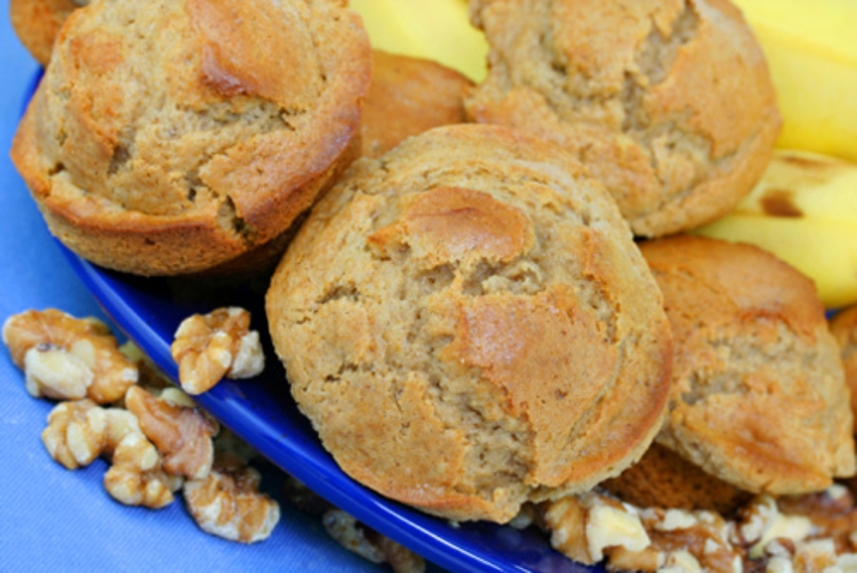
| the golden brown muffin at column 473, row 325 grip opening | 3 inches |
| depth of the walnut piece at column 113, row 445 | 10 inches |
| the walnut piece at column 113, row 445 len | 1 inch |
